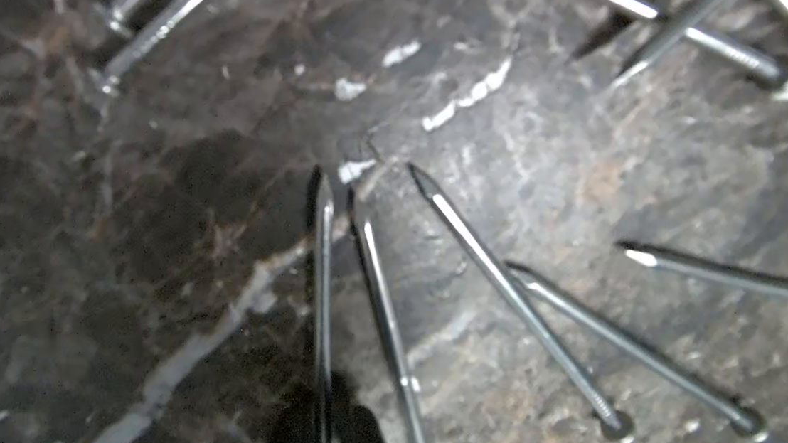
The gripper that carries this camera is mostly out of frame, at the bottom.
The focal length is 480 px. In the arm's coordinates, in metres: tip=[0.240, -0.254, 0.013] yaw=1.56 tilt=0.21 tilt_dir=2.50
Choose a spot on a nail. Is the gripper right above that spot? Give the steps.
Nail: pixel (616, 425)
Where the gripper would land: (323, 428)
Error right in the picture ≈ 0.063 m
Error up in the picture ≈ -0.004 m
Picture right, in the arm's axes = (cos(yaw), sin(yaw)) = (cos(1.56), sin(1.56)) = (0.011, 1.000)
Picture up, in the arm's axes = (-sin(yaw), cos(yaw)) = (-1.000, 0.011)
Move = error right · picture right + error up · picture up = 0.063 · (0.011, 1.000) + (-0.004) · (-1.000, 0.011) = (0.005, 0.063) m
Goal = tip + move = (0.240, -0.254) + (0.005, 0.063) = (0.245, -0.191) m
Distance to move = √(0.005² + 0.063²) = 0.063 m
Lined up (within 0.02 m)? 0.063 ≥ 0.02, so no
